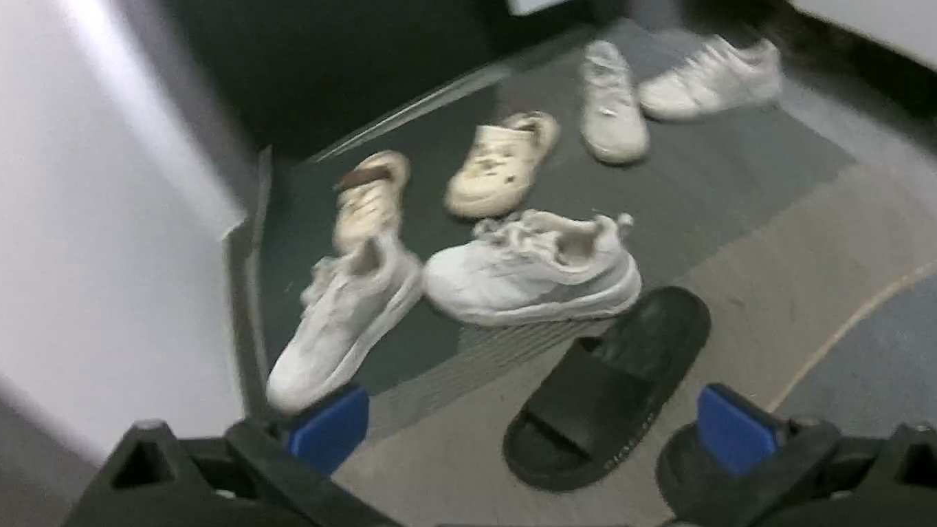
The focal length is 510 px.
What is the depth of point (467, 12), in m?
1.036
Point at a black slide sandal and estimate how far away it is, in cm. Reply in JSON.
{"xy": [603, 395], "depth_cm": 52.1}
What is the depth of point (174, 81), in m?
0.691
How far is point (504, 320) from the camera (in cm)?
65.0
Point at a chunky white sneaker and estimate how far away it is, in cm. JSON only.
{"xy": [615, 131], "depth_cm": 77.7}
